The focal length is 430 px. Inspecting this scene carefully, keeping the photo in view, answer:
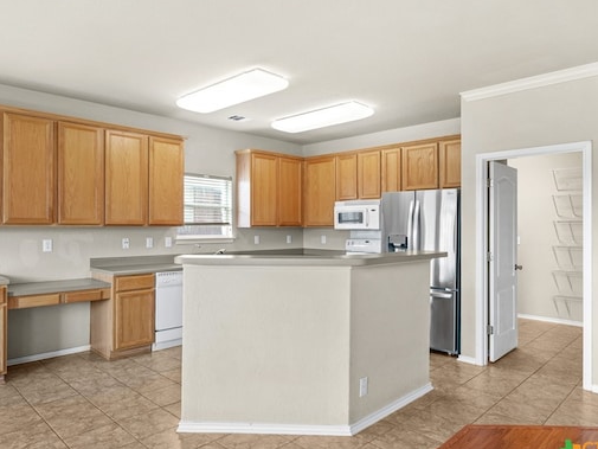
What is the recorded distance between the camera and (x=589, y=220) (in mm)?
3633

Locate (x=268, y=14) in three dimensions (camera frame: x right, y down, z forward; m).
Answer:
(-0.20, -1.33, 2.70)

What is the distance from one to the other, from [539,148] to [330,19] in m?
2.35

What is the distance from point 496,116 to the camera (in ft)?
13.7

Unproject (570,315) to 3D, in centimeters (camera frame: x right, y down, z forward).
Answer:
(378, 127, 614)

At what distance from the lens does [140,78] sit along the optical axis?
3873 mm

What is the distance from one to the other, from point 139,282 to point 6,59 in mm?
2316

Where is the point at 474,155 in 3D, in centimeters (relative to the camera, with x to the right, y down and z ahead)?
(174, -69, 434)

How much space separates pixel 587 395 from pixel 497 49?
283 cm

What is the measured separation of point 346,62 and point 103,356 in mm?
3700

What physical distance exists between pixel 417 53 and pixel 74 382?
3944 mm

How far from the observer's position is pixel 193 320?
2.76 metres

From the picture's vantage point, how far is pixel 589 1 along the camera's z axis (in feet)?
8.57

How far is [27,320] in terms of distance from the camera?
13.6ft

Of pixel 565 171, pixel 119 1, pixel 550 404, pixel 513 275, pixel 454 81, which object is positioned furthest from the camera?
pixel 565 171

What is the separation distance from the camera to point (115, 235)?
4803 millimetres

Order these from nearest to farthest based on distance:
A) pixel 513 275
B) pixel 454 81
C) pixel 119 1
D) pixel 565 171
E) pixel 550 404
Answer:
pixel 119 1 < pixel 550 404 < pixel 454 81 < pixel 513 275 < pixel 565 171

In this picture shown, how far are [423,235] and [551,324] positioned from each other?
9.31 feet

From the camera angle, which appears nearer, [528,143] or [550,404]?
[550,404]

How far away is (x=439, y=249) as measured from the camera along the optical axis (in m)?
4.69

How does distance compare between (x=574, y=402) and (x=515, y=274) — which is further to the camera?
(x=515, y=274)

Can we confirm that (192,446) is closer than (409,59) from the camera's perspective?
Yes

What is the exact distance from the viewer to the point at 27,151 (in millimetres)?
3908
